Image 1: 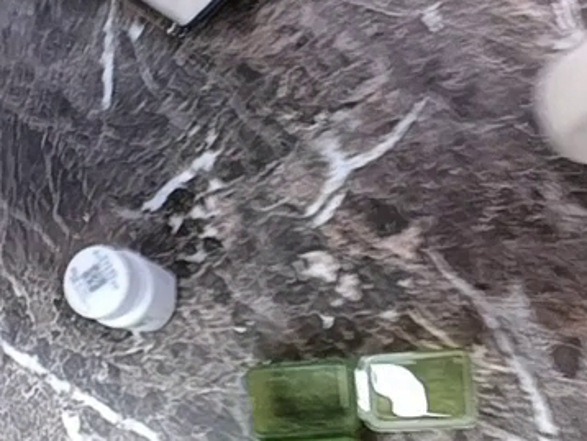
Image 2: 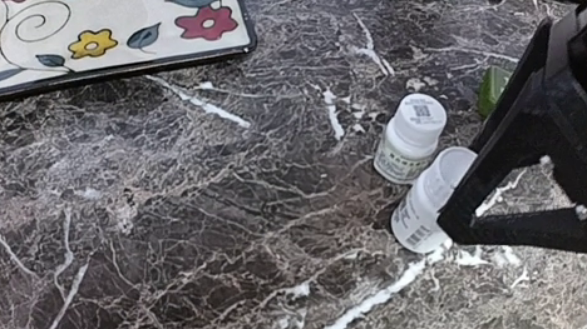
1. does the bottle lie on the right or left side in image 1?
Left.
